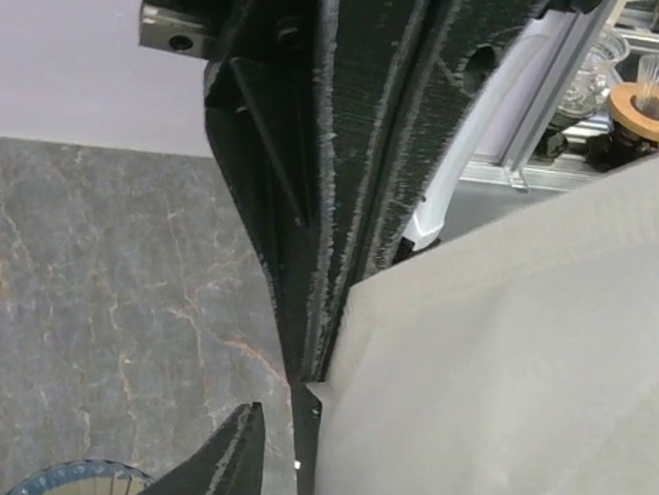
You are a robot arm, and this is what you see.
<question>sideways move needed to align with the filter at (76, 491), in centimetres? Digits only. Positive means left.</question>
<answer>12.1</answer>
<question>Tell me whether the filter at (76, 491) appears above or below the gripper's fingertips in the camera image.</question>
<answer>below</answer>
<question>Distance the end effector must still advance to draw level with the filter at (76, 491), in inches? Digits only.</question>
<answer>2.4</answer>
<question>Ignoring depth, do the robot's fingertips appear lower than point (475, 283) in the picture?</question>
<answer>yes</answer>
